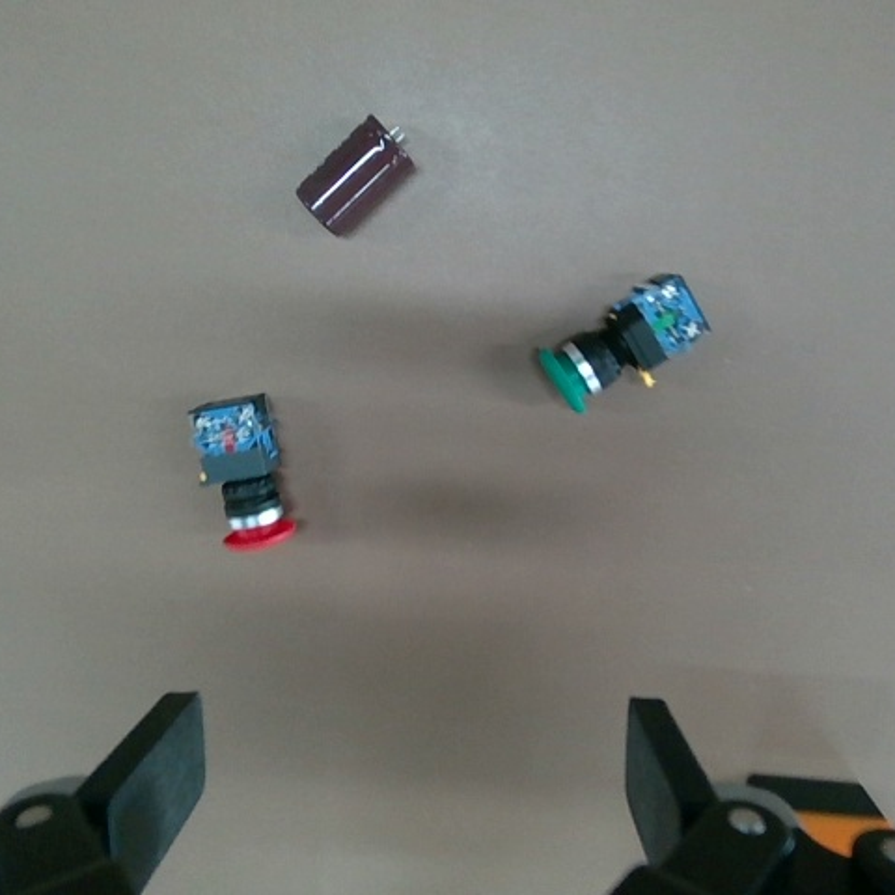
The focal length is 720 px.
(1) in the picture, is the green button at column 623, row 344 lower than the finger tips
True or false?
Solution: False.
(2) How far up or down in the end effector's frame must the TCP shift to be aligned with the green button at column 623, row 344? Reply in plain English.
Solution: In the tool frame, the vertical correction needed to align with the green button at column 623, row 344 is 89 millimeters up.
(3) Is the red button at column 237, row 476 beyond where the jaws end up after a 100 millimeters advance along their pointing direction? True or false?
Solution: true
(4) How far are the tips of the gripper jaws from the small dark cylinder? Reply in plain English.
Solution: The gap from the gripper tips to the small dark cylinder is around 257 millimeters.
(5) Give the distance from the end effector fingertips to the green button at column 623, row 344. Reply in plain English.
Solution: Right now, the green button at column 623, row 344 is 239 millimeters from the gripper tips.
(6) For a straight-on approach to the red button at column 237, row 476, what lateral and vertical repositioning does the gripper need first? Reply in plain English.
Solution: Relative to where the gripper currently aims, the red button at column 237, row 476 lies 106 millimeters left and 22 millimeters up.
